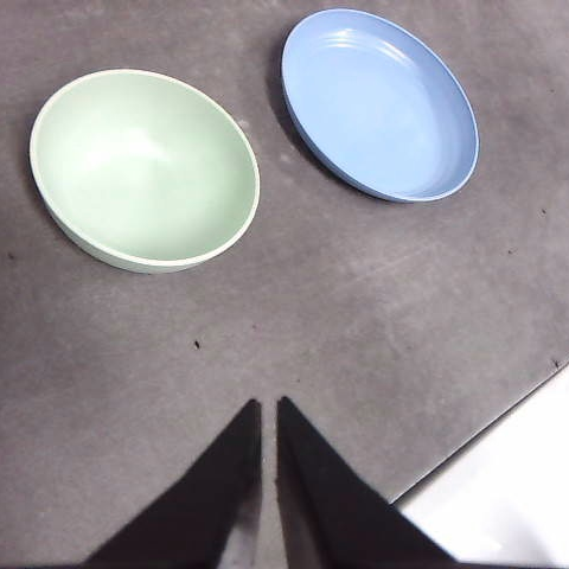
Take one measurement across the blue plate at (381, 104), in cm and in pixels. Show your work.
Physical size ≈ 20.2 cm
Edge pixels: (295, 25), (459, 188)
Apparent size = √((459 - 295)² + (188 - 25)²) = 231 px
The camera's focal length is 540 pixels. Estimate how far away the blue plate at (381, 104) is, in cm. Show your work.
Depth = focal length · physical size / apparent size = 540 · 20.2 / 231 = 47.2 cm
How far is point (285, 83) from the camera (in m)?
0.44
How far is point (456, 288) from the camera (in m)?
0.46
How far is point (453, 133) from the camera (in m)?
0.52
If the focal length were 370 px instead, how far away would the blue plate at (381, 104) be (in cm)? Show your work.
Depth = focal length · physical size / apparent size = 370 · 20.2 / 231 = 32.4 cm
